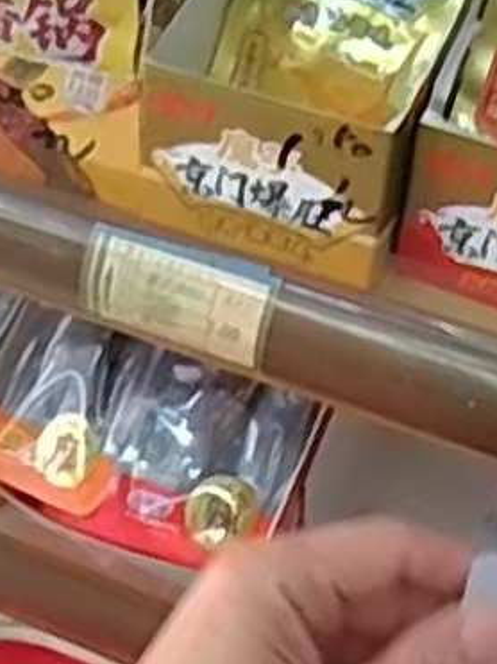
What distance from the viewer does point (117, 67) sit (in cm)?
36.6

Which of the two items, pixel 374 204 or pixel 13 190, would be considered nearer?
pixel 374 204

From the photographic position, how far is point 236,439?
47.7cm

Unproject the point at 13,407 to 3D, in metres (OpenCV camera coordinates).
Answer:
(-0.098, 0.030, 0.507)

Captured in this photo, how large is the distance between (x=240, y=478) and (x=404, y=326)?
12.6 centimetres

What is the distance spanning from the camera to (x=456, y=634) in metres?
0.32

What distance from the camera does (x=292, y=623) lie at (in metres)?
0.31

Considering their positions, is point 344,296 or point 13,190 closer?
point 344,296

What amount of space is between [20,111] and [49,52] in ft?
0.09

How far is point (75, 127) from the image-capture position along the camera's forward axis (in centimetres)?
38.6

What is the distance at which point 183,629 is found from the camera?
0.32 m

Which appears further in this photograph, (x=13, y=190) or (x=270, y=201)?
(x=13, y=190)

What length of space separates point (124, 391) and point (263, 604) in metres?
0.19

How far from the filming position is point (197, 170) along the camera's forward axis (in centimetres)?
37.2

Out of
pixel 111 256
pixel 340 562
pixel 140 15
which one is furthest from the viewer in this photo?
pixel 111 256

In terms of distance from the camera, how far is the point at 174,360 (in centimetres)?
48.8

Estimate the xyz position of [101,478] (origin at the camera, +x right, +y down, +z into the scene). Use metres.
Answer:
(-0.058, 0.057, 0.482)

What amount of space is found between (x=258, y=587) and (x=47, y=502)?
20.0 cm

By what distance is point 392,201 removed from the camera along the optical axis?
1.168ft

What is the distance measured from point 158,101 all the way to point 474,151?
0.10 metres

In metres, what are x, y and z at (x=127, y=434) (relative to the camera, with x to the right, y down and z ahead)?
(-0.048, 0.040, 0.485)

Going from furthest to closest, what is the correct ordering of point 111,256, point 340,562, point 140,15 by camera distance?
point 111,256 → point 140,15 → point 340,562

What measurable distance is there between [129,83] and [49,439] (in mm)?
179
